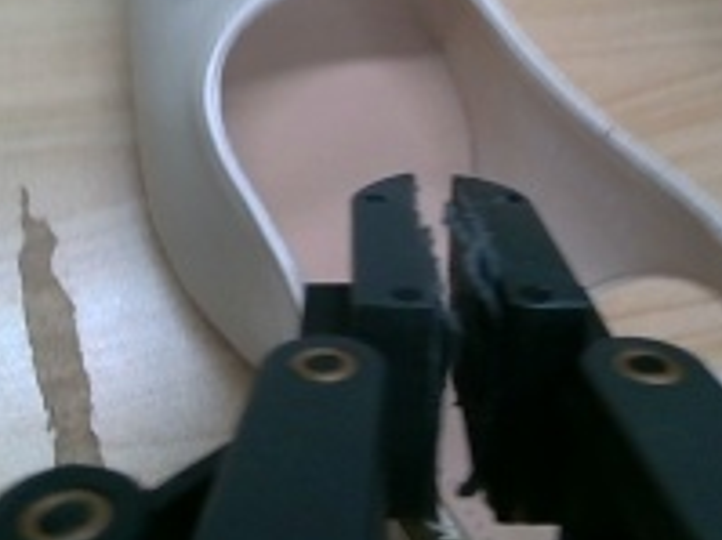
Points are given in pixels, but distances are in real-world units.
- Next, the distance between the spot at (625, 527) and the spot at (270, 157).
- 12.6 centimetres
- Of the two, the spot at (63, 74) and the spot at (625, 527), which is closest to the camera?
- the spot at (625, 527)
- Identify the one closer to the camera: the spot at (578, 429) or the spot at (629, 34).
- the spot at (578, 429)
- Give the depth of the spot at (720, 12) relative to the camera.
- 23.3 centimetres
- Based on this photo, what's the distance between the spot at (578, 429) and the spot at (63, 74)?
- 13.8 centimetres
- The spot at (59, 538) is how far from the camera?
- 5.8 centimetres
